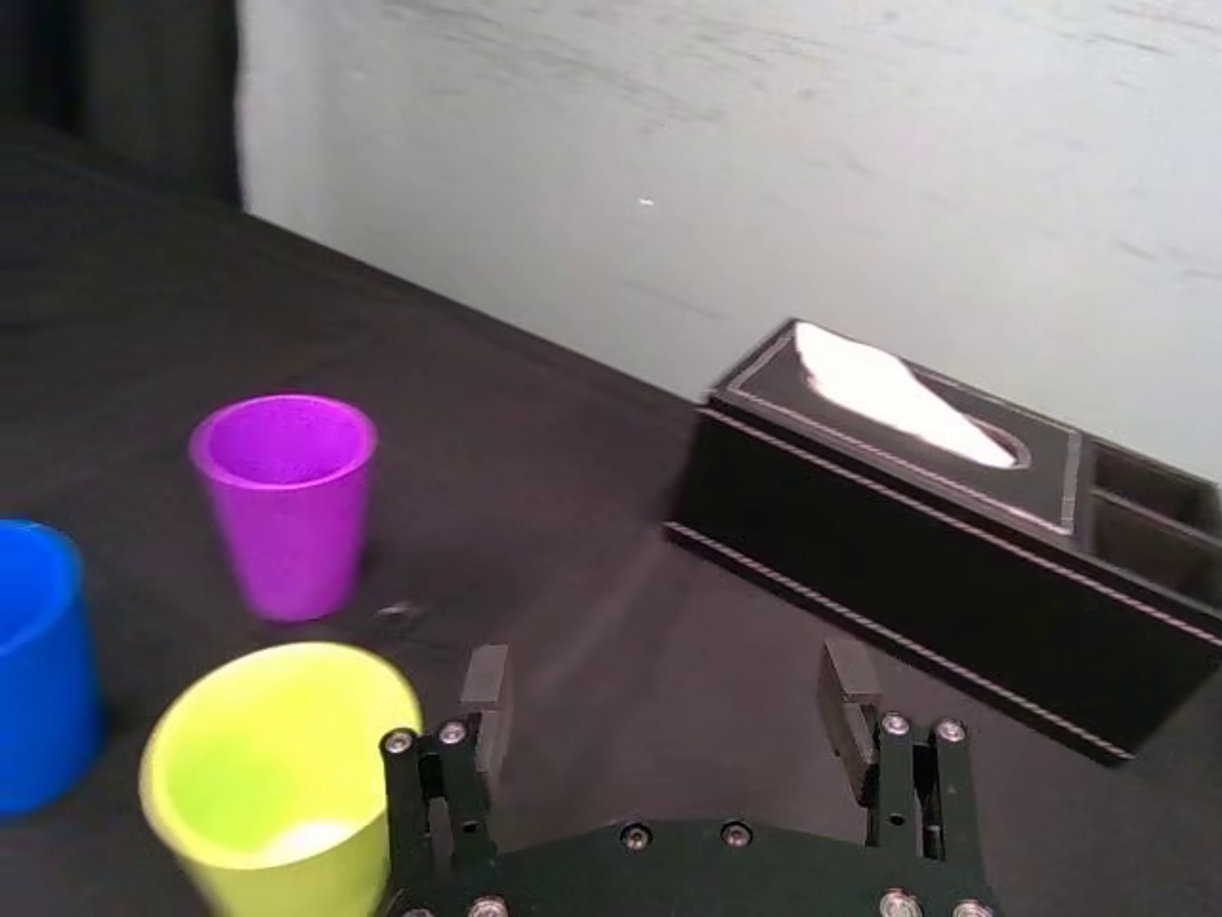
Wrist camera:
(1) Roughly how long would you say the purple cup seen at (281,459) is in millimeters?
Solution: 96 millimeters.
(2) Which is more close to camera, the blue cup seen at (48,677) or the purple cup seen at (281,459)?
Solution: The blue cup.
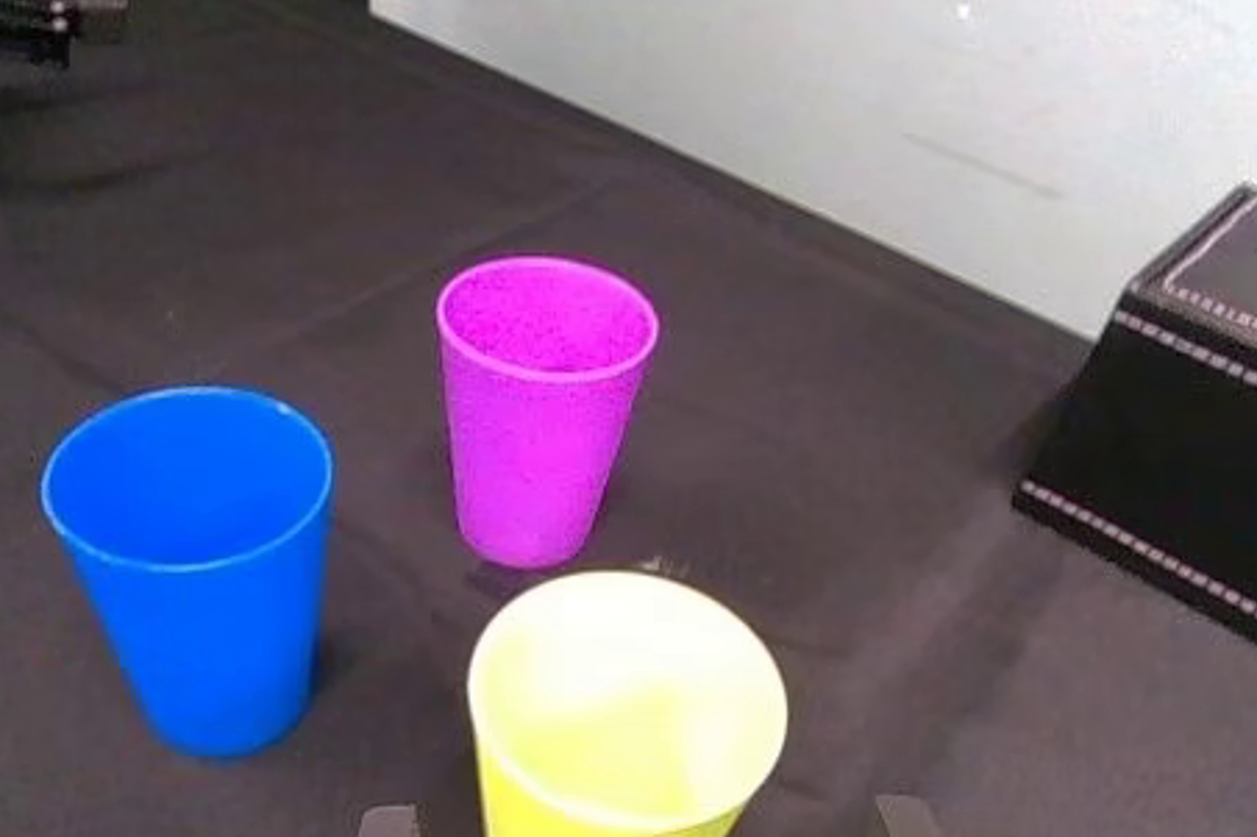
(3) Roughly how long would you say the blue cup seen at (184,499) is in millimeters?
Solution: 90 millimeters.
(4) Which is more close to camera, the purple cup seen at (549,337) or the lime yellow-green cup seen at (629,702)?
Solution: The lime yellow-green cup.
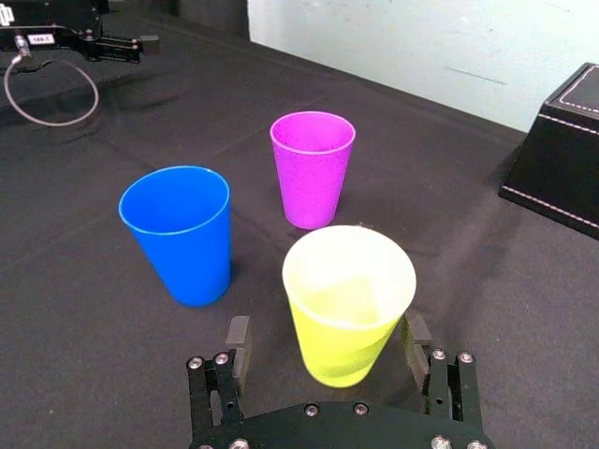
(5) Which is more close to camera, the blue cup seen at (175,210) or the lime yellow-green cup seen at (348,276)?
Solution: The lime yellow-green cup.
